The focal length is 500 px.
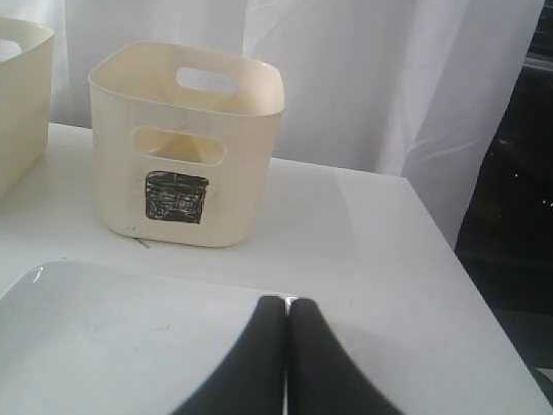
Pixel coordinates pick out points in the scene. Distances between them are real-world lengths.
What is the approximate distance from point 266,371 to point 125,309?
1.216 ft

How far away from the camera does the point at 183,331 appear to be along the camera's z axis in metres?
0.418

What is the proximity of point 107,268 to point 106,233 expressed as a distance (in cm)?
7.2

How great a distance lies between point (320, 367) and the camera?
0.281 ft

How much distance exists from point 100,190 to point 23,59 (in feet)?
0.482

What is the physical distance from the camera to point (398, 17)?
0.728 meters

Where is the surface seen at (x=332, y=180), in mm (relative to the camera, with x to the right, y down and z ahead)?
(84, -40, 752)

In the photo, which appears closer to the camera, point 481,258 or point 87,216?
point 87,216

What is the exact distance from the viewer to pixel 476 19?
717 mm

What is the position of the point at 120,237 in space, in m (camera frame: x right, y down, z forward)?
(-0.159, 0.030, 0.522)

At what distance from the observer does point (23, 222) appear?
1.694 ft

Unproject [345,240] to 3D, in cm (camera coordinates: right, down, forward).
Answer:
(8.1, 3.9, 59.7)

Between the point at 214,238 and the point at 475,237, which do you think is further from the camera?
the point at 475,237

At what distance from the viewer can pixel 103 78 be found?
1.601ft

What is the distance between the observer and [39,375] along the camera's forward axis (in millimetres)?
358

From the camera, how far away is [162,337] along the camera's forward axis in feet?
1.340

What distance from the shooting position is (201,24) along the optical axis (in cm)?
70.9

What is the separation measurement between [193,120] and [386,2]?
421 millimetres

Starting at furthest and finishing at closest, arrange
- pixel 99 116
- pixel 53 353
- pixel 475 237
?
pixel 475 237
pixel 99 116
pixel 53 353

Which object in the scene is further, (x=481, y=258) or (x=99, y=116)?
(x=481, y=258)

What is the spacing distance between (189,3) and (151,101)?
33.1cm

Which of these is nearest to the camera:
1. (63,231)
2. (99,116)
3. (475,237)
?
(99,116)

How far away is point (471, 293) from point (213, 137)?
1.046 feet
